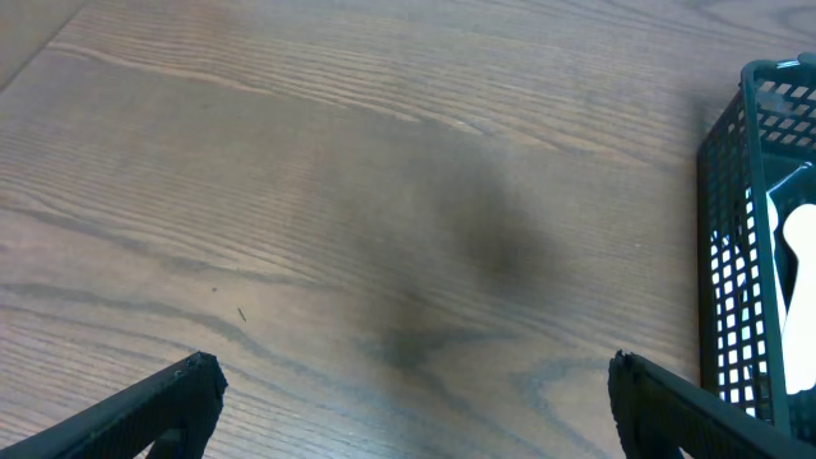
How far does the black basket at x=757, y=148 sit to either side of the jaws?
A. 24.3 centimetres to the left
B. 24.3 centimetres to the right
B. 24.3 centimetres to the right
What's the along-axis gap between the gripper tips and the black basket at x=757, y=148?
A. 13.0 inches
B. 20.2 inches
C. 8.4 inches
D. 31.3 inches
C. 8.4 inches
